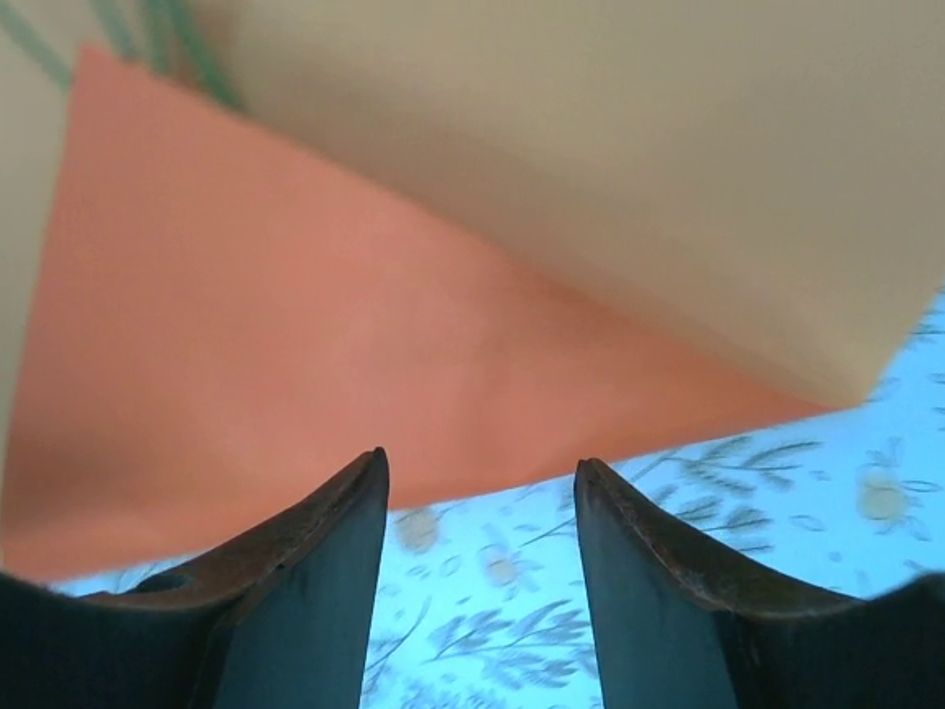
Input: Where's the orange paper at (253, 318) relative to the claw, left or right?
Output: left
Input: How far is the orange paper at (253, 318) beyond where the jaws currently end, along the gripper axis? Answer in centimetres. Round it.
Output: 11 centimetres
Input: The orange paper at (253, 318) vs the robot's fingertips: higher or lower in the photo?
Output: higher
